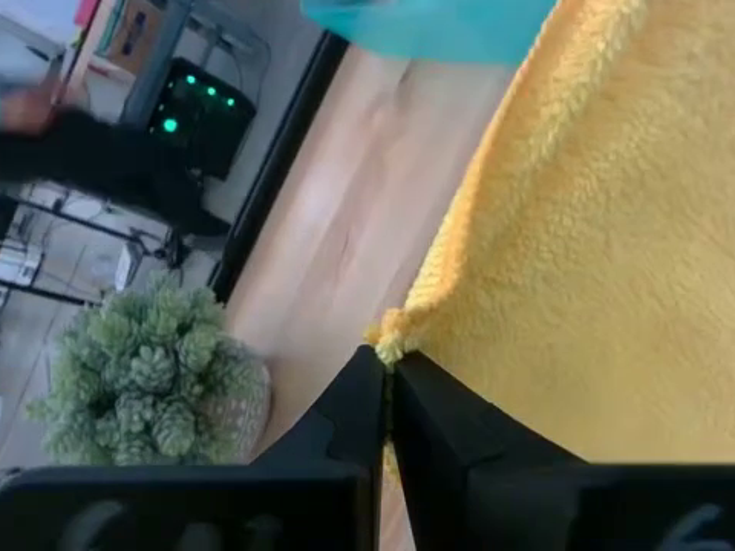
Is pixel (149, 378) out past 47 centimetres from the camera? True or false?
false
Tell me the distance from the viewpoint to pixel (210, 40). Measure in cm. No need to be exact. Digits only.
285
Estimate how far from the lens pixel (473, 43) is. Measure in cm. No need to be exact. Digits only.
29
distance from pixel (149, 378) to pixel (172, 69)? Measure in cm. No need to be exact. Digits only.
262
Tell me the distance from the viewpoint to pixel (553, 501). Measure in cm. No need to be exact. Digits only.
4
